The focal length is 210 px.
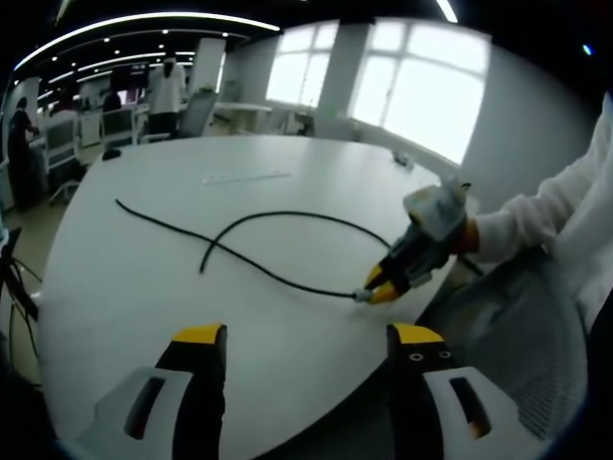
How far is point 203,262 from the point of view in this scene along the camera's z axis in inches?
12.25

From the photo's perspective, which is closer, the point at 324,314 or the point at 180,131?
the point at 324,314

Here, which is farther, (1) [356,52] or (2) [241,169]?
(1) [356,52]

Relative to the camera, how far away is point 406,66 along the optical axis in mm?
1792

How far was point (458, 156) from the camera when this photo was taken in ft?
5.754

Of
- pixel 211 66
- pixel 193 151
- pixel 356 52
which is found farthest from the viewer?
pixel 211 66

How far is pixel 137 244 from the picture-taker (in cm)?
30.1

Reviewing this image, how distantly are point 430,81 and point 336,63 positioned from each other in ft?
4.786

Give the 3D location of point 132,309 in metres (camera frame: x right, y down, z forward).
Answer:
(-0.241, 0.109, 0.205)

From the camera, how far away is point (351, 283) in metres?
0.354

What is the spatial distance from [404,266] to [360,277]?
0.102 meters

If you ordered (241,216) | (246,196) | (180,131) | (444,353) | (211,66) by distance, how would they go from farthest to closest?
1. (211,66)
2. (180,131)
3. (246,196)
4. (241,216)
5. (444,353)

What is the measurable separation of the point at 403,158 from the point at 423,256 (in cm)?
145.8

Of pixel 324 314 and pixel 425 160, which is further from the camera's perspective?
pixel 425 160

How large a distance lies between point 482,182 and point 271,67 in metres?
4.308

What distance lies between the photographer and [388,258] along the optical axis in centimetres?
30.3

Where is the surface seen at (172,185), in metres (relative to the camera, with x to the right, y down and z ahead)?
(-0.370, -0.122, 0.492)

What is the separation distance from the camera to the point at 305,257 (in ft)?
1.263

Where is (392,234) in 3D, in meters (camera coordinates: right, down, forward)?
(0.228, 0.010, 0.529)

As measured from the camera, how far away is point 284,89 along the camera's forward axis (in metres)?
3.385

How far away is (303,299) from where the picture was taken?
30.6 centimetres

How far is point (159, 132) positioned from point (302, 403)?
2.745 meters

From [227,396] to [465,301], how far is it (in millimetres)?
356
